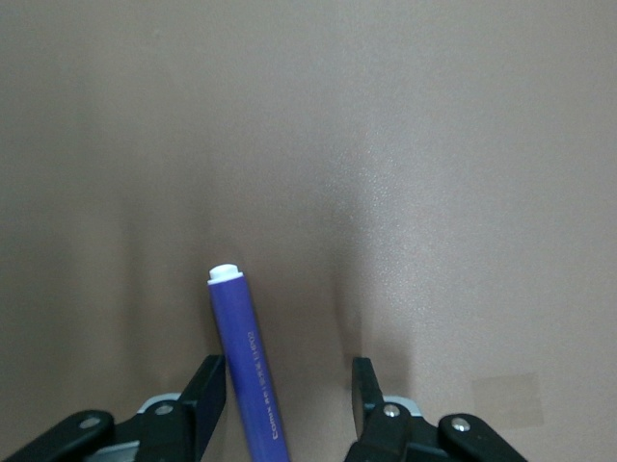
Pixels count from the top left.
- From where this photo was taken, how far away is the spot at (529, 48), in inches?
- 6.3 in
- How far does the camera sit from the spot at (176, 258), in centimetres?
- 16.3 cm
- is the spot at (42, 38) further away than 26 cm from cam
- no
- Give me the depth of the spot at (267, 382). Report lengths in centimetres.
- 15.6 cm
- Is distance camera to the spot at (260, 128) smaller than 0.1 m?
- no
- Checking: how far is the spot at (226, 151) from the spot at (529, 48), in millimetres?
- 140 mm
